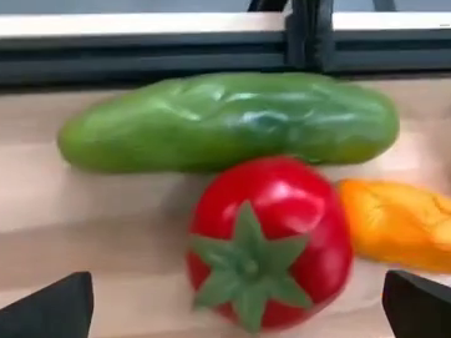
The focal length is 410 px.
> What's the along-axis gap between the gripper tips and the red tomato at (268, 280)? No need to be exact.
Approx. 3 cm.
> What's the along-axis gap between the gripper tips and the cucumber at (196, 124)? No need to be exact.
Approx. 8 cm.
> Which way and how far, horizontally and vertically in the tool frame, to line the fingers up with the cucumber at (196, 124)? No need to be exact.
Left 2 cm, then up 3 cm.
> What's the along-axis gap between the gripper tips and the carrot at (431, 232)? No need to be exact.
Approx. 8 cm.
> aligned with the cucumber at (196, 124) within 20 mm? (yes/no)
No.
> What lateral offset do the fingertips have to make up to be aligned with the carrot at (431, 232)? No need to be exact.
Right 9 cm.
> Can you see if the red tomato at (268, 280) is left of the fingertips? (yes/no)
No.
